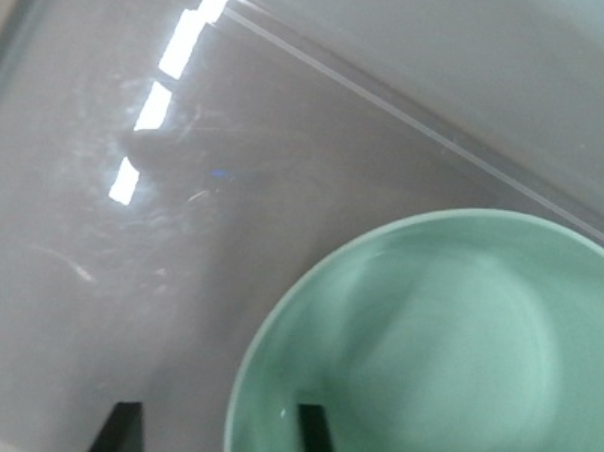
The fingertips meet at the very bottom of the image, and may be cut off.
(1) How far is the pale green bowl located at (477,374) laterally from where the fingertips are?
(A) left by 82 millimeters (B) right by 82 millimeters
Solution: B
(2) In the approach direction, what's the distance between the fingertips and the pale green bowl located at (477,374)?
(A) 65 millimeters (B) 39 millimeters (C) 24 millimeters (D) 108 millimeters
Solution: C
